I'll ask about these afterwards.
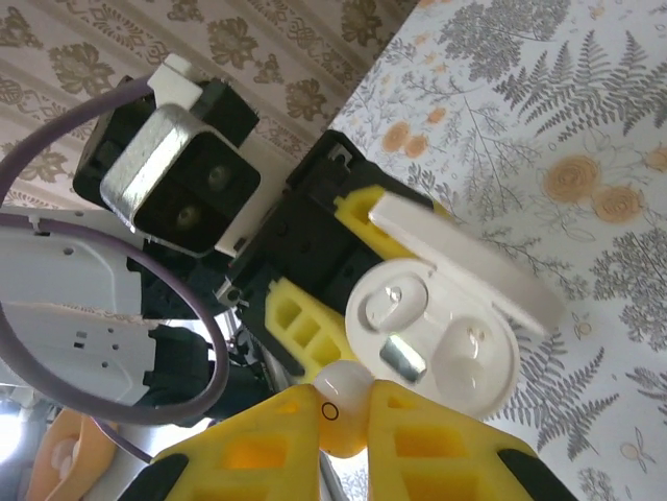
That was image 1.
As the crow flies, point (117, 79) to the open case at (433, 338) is 58.0 centimetres.
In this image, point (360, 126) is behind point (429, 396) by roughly 42.2 centimetres.
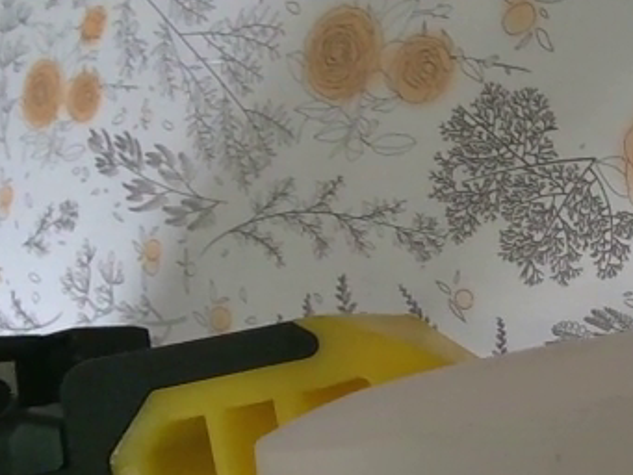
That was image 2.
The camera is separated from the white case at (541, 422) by 5.8 centimetres.
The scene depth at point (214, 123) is 35.2 centimetres.
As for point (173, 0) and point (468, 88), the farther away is point (173, 0).
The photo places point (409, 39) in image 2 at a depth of 28.4 centimetres.
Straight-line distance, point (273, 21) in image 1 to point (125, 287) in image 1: 46.7 centimetres.
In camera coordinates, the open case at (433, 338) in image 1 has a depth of 12.5 centimetres.
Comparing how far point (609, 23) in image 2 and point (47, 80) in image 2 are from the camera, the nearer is point (609, 23) in image 2.
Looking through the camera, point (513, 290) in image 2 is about 24.8 centimetres away.
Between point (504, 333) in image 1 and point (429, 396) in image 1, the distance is 2.9 centimetres.
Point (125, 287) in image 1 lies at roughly 26.0 centimetres from the camera.
